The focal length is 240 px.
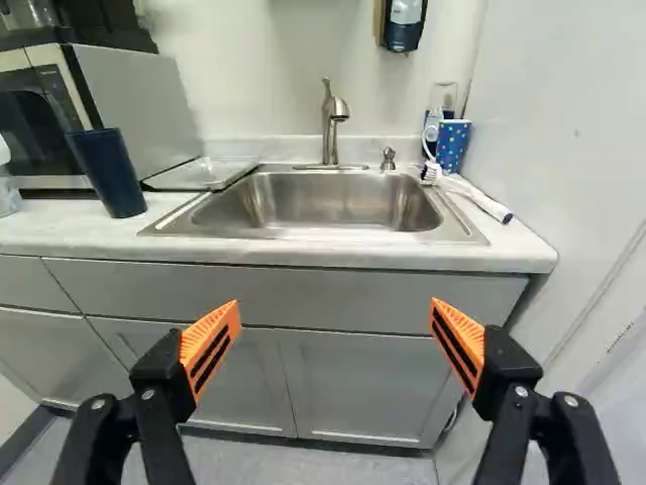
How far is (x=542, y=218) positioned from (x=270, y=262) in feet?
1.54

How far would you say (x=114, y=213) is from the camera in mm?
497

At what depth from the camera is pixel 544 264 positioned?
1.221 feet

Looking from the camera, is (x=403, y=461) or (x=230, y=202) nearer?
(x=230, y=202)

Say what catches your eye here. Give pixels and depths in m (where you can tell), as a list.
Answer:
- sink counter (50,233)
- spotted blue cup (453,146): 0.689 m
- microwave (140,101): 0.616 m
- small pump (388,158): 0.781 m
- tap (331,120)
- grey cabinet doors (352,385): 0.610 m

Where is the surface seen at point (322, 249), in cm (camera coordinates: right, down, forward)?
(-1.5, -0.6, 39.9)

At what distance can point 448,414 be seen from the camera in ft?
2.12

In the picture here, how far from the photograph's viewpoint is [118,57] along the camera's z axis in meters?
0.54

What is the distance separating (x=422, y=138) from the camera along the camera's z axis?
0.76 meters

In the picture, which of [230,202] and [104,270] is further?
[230,202]

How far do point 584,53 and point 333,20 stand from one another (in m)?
0.66

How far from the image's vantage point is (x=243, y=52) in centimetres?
75.8

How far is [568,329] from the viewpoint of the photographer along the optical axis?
34.1cm

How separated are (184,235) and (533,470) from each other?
78.4 centimetres

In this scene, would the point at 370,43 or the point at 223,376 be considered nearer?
the point at 223,376

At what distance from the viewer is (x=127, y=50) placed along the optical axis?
1.956ft

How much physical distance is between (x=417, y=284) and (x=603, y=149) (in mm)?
301

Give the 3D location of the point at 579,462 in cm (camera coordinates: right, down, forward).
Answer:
(8.5, 7.1, 7.7)
